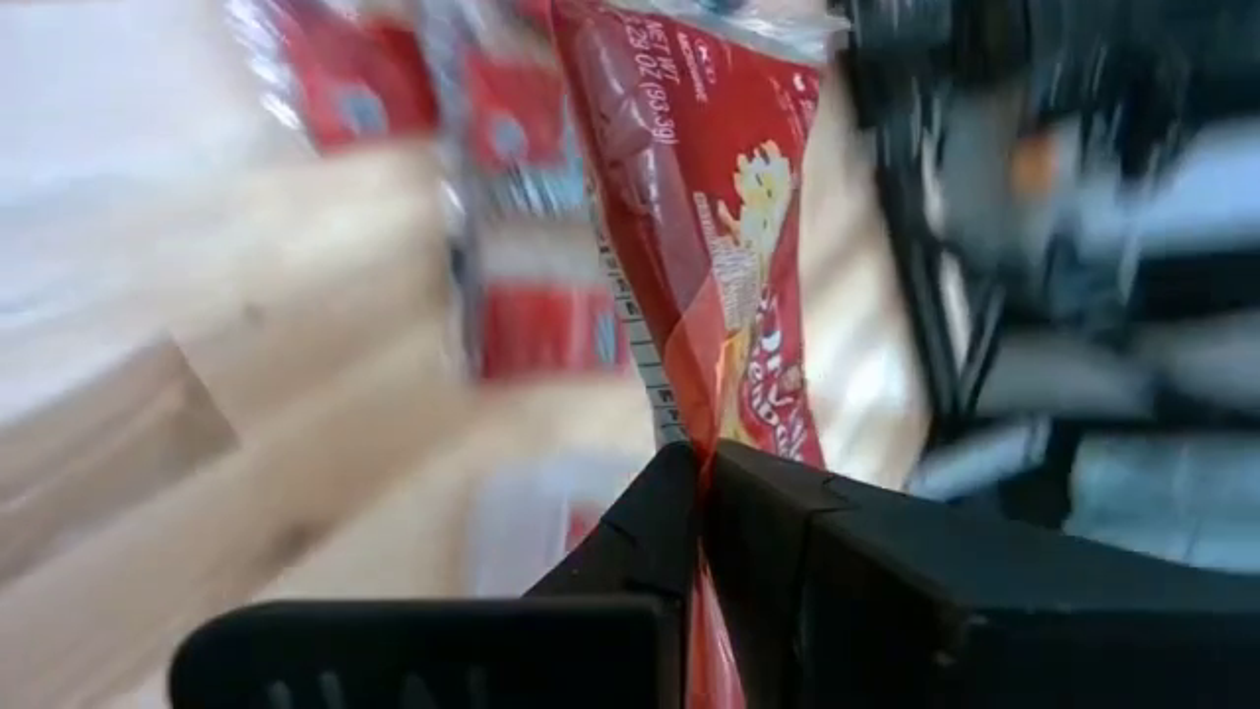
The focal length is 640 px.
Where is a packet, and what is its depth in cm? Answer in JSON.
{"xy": [339, 67], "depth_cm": 23.0}
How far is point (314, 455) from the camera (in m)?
0.23
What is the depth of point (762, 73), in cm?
11.7
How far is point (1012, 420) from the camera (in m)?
0.68
